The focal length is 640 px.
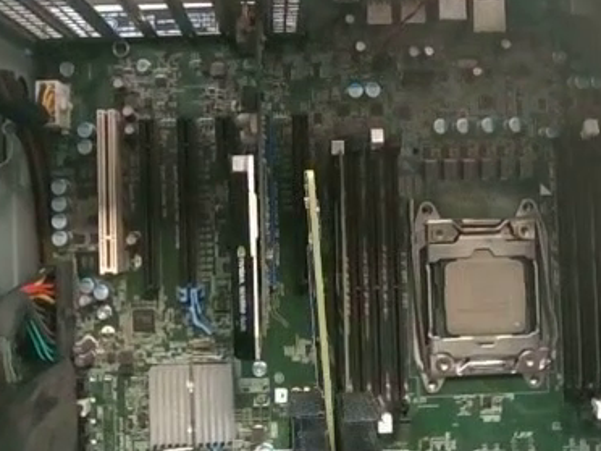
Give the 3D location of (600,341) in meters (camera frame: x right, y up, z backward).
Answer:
(0.163, -0.063, -0.355)

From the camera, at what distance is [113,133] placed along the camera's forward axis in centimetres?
32.8

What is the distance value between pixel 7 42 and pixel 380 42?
7.54 inches

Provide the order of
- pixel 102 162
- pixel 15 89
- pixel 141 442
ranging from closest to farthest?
pixel 15 89
pixel 102 162
pixel 141 442

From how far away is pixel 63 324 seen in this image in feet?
1.07

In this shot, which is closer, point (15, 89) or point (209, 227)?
point (15, 89)

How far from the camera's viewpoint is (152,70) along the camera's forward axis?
0.34m

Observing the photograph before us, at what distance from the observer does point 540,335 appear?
0.35 meters

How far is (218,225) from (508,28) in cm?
19.2

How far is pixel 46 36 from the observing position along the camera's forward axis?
321 millimetres

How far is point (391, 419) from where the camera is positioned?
0.35m

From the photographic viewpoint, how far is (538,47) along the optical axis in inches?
13.78

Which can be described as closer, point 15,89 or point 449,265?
point 15,89

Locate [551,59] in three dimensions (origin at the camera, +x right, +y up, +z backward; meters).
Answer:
(0.140, 0.092, -0.350)

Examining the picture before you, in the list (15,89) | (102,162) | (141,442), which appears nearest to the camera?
(15,89)

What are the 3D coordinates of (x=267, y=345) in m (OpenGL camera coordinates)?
(-0.018, -0.064, -0.351)

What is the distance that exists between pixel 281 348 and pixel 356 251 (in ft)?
0.22

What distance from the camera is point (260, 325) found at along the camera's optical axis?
0.918ft

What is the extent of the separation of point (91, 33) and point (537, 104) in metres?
0.24

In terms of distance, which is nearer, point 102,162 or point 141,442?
point 102,162

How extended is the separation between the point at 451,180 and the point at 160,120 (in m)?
0.16

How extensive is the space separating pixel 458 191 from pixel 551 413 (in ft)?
0.43

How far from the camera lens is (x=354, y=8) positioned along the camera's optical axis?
0.34m
